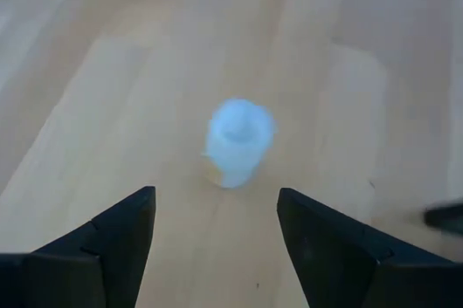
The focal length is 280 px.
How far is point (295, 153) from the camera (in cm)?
19.9
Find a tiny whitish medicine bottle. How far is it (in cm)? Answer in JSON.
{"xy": [238, 143], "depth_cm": 13.9}
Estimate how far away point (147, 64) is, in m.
0.226
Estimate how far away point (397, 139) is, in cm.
20.2
